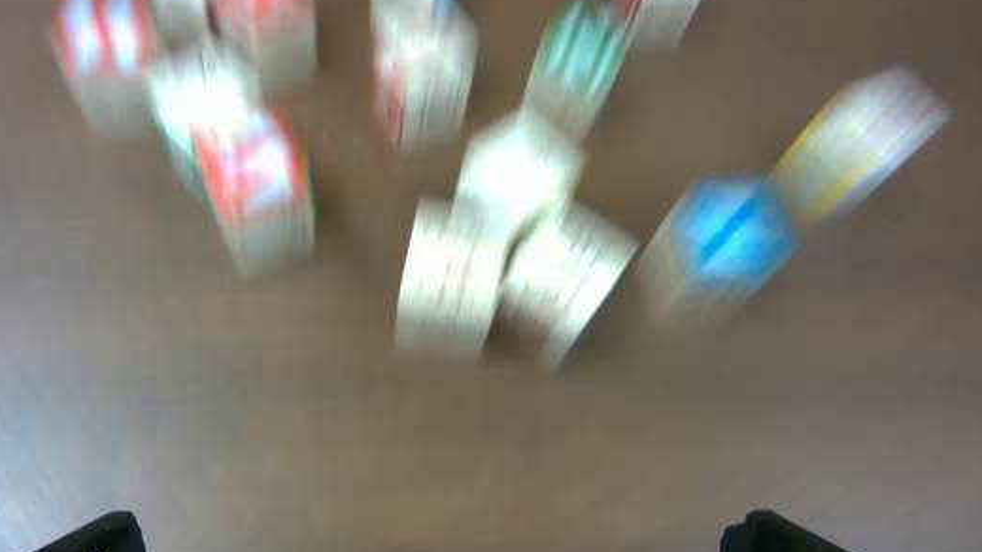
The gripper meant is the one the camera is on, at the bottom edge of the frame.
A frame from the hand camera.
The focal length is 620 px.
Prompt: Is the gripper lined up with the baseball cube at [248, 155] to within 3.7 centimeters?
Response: no

